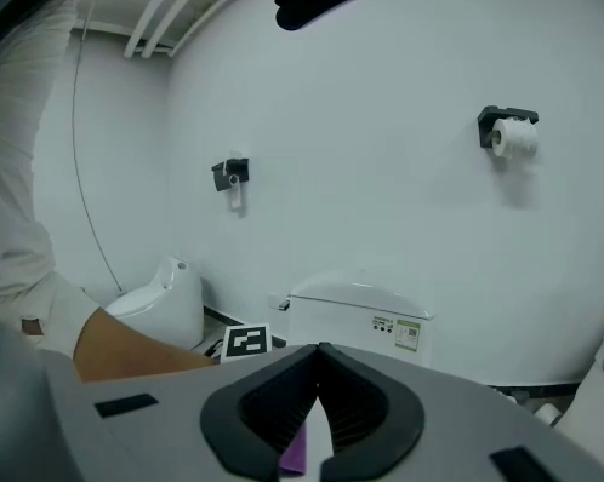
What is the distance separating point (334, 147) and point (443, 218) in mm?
445

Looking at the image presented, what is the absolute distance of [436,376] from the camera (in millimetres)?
54

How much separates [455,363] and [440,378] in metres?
0.834

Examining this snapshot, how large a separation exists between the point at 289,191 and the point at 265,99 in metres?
0.469

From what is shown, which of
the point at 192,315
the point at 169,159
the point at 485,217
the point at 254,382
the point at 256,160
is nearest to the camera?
the point at 254,382

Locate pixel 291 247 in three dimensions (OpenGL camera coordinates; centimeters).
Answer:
(-4.7, -3.0, -82.1)

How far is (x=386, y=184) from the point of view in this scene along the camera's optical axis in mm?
556

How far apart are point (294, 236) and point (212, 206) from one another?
0.633 m

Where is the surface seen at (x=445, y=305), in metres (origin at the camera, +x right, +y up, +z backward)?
(0.500, -0.221, -0.504)

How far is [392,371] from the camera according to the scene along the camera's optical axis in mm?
65

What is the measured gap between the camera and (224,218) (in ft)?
3.446

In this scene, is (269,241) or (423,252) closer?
(423,252)

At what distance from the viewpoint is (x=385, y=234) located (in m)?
0.589

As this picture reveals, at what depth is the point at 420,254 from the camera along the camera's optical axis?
53.4 centimetres

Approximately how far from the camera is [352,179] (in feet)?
2.019

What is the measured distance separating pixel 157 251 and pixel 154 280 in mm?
419

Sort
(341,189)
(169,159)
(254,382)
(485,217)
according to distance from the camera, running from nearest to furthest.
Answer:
(254,382) < (485,217) < (341,189) < (169,159)

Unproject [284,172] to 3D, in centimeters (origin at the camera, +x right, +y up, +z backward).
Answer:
(-7.7, 29.3, -76.4)

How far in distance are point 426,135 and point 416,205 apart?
0.226 m

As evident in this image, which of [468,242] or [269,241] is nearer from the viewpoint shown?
[468,242]

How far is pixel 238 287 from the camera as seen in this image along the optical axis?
112.2 cm

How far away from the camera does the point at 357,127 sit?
566 millimetres

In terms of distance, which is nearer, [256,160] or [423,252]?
[423,252]
